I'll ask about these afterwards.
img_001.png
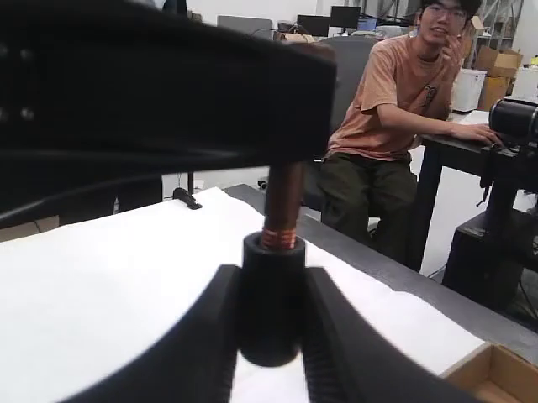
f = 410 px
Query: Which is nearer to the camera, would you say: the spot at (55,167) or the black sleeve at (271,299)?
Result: the spot at (55,167)
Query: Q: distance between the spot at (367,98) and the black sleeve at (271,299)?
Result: 152.9 centimetres
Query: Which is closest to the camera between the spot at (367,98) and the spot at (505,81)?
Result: the spot at (367,98)
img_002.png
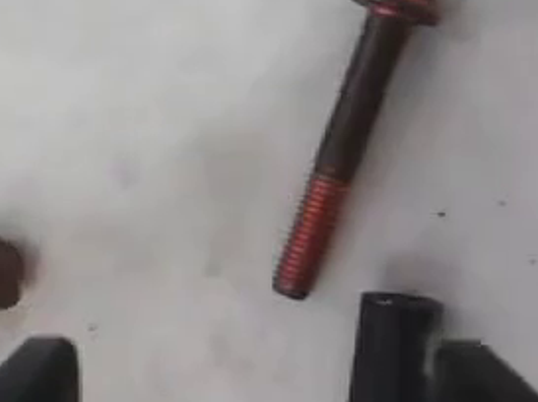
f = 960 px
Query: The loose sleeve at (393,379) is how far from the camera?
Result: 20.0 centimetres
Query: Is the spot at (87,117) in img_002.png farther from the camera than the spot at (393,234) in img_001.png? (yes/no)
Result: no
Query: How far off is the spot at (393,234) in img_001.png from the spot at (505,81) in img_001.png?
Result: 437.6 centimetres
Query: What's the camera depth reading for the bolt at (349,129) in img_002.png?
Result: 20.6 centimetres
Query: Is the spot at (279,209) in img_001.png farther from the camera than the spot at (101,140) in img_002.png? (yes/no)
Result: no
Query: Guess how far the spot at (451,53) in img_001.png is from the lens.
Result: 150.2 centimetres
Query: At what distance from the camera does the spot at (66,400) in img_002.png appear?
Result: 11.1 centimetres
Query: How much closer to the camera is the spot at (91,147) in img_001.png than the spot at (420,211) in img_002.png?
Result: 13.8 centimetres
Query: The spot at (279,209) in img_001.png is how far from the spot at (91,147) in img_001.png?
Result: 4.9 centimetres
